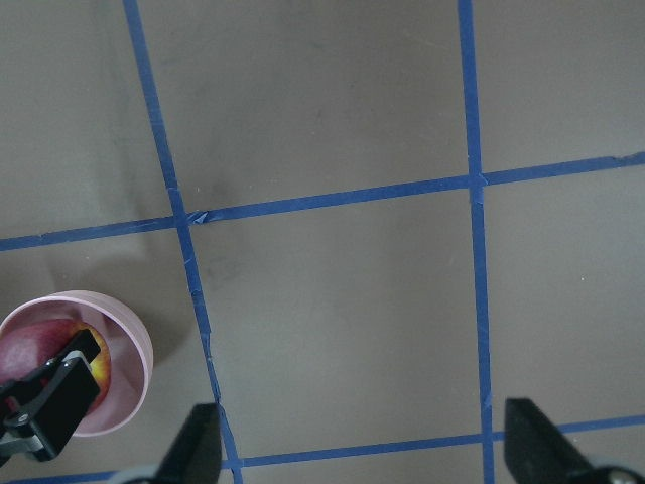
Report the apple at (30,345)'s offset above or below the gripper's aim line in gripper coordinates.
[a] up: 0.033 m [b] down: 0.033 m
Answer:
b
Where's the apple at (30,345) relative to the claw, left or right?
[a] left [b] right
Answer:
a
